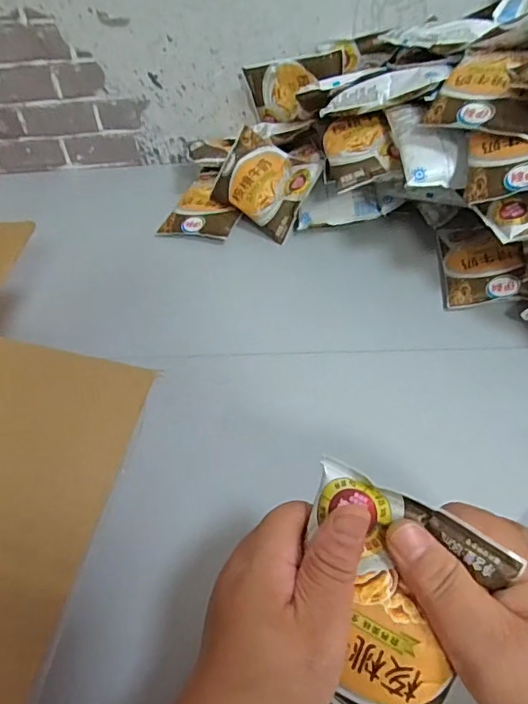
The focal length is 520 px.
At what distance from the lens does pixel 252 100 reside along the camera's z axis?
70.5cm

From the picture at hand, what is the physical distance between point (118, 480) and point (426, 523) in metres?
0.18

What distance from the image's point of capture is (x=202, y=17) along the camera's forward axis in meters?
0.65

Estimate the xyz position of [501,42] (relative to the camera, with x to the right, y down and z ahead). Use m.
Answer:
(0.224, -0.292, 0.496)

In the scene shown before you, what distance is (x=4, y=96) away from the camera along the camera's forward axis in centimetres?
72.6

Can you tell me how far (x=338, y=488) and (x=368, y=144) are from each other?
412 mm

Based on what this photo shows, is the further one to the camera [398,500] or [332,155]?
[332,155]

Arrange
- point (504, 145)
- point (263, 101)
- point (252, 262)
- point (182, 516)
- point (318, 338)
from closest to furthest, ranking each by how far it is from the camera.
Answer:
point (182, 516), point (504, 145), point (318, 338), point (252, 262), point (263, 101)

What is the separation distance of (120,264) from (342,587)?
466mm

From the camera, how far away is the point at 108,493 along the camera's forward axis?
1.037 feet

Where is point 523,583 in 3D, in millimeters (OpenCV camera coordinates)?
(111, 98, 223)

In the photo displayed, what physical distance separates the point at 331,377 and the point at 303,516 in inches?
8.17

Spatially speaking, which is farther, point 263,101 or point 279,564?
point 263,101

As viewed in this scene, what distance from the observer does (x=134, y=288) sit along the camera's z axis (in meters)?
0.58

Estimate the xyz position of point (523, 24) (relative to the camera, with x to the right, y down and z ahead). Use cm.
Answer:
(23.4, -29.6, 47.5)

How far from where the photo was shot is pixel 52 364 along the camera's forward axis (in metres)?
0.37

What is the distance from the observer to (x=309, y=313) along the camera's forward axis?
56.4cm

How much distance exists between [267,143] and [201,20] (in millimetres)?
177

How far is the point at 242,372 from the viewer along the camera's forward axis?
472 mm

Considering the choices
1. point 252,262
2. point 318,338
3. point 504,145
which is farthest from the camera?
point 252,262

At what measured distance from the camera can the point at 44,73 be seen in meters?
0.70

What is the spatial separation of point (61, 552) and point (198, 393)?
190mm

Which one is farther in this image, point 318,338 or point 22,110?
point 22,110
